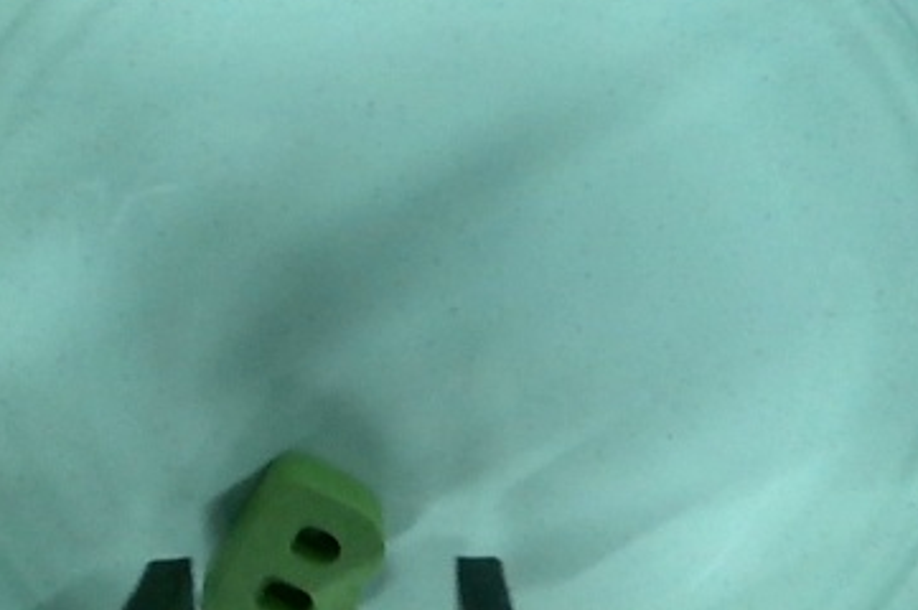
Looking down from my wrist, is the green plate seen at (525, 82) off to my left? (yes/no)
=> no
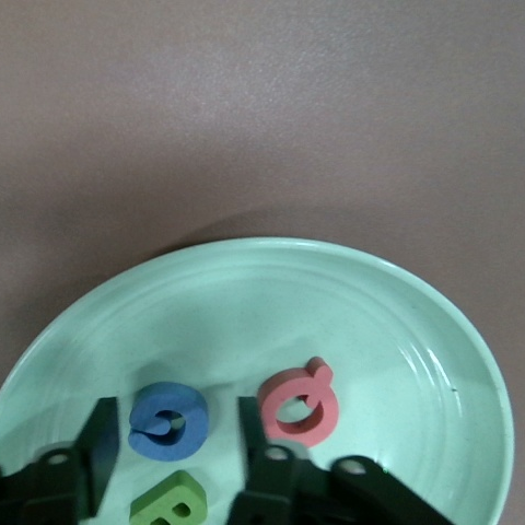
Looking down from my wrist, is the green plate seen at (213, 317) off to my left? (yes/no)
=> no
